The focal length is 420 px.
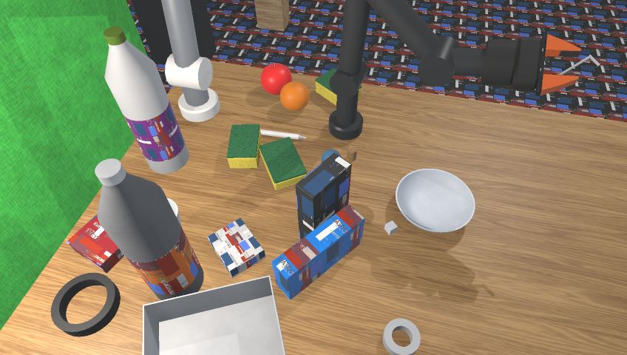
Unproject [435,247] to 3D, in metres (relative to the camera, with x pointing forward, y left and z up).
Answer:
(0.770, -0.224, -0.129)

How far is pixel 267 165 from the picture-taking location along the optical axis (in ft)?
2.825

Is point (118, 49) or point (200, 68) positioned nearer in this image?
point (118, 49)

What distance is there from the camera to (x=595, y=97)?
2204 millimetres

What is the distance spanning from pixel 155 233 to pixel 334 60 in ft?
6.760

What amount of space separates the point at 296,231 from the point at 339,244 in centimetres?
12.0

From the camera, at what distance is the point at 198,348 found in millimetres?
662

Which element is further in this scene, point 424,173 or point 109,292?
point 424,173

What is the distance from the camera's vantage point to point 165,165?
0.869 m

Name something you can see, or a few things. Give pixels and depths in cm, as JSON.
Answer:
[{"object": "box", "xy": [96, 245], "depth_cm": 75.0}, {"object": "marker", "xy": [281, 134], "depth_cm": 94.0}, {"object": "cylinder", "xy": [352, 153], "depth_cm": 88.2}]

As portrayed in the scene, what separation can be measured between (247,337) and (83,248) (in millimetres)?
341

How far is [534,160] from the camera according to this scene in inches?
35.22

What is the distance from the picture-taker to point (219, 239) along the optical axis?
75.5 cm

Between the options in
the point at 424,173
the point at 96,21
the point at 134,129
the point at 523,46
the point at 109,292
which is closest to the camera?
the point at 523,46

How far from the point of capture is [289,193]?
2.794ft

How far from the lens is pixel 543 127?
3.134ft

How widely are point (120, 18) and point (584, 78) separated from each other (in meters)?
2.348

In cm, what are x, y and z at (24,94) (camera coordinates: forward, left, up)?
(82.5, 57.2, 16.4)
